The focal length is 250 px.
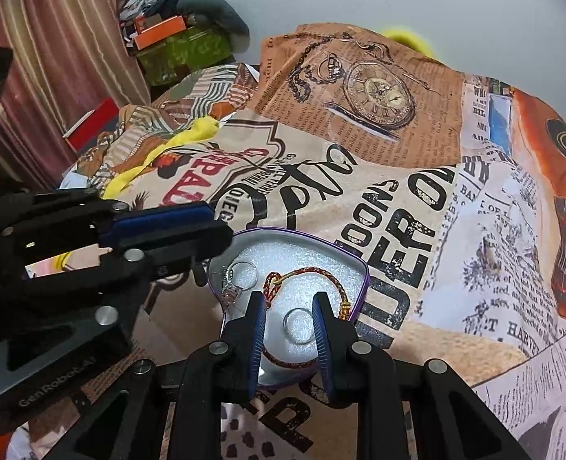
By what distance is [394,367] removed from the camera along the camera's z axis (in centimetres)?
6.4

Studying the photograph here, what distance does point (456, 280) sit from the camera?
147 millimetres

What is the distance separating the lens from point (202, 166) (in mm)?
242

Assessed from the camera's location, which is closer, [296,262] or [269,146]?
[296,262]

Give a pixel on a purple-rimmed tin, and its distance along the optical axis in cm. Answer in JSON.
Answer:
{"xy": [354, 264], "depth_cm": 14.2}

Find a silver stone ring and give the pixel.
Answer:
(238, 282)

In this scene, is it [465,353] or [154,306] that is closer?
[465,353]

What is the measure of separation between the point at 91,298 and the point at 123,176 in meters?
0.365

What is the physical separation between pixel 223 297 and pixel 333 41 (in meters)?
0.429

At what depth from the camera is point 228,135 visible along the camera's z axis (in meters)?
0.369

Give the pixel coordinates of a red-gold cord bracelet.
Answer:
[326, 274]

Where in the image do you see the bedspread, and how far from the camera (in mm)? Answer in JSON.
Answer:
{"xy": [415, 172], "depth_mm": 201}

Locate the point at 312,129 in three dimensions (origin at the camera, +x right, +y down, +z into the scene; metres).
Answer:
(0.043, -0.145, 0.341)

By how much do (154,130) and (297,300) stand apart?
75.3 cm

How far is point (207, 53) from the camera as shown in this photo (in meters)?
1.156

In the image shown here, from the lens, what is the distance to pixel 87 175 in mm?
569

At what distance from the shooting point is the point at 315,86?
1.119 ft

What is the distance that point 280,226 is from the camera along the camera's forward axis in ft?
0.618

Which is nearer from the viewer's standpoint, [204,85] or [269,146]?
[269,146]

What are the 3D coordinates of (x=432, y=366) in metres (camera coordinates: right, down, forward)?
(0.047, 0.043, 0.061)

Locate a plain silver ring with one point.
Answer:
(299, 325)

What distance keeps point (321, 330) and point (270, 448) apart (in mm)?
78
